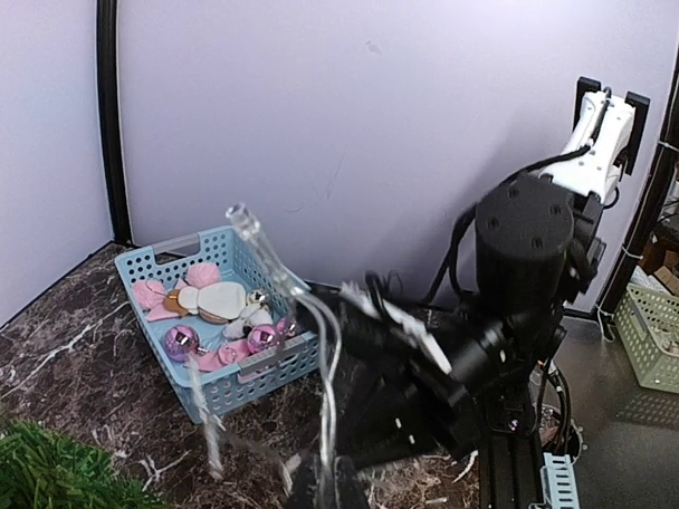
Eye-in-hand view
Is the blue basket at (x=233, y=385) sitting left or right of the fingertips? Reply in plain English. Left, that's it.
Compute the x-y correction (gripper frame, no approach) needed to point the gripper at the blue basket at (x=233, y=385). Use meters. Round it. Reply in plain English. It's 0.09 m left and 0.18 m down in the gripper's frame.
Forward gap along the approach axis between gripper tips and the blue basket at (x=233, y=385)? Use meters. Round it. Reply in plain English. 0.24 m.
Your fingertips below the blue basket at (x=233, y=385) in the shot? Yes.
